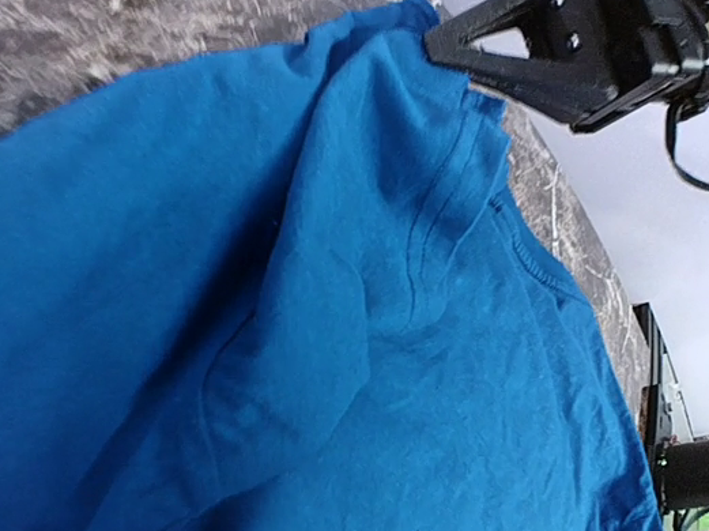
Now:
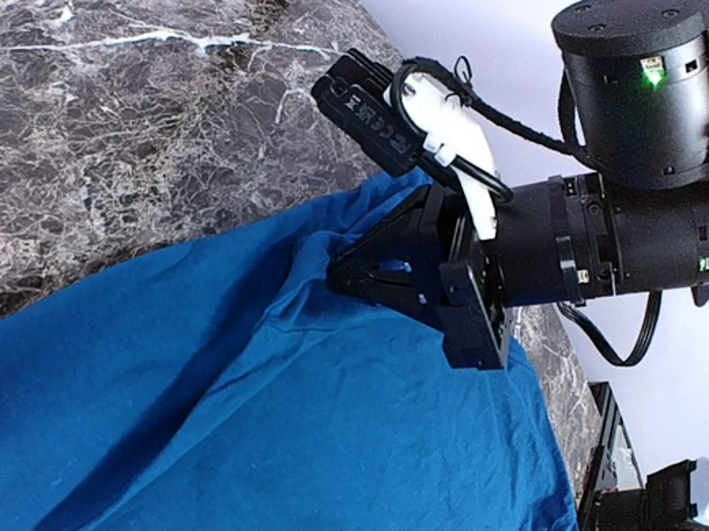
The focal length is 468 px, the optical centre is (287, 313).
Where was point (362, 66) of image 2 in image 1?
moved
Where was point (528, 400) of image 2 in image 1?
[587, 349]
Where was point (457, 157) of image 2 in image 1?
out of view
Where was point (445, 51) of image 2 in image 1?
out of view
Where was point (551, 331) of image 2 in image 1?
[590, 246]
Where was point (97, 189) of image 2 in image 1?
out of view
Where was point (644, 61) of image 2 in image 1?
out of view
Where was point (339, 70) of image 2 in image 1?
moved
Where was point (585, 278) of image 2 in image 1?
moved
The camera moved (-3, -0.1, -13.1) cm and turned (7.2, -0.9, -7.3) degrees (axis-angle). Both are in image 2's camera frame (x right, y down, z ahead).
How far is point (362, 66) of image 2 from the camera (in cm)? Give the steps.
In image 1: it moved, so can't triangulate
Depth ~ 16.3 cm
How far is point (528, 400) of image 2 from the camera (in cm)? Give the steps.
In image 1: (587, 349)
Lens distortion: too large to triangulate
Depth ~ 36.6 cm
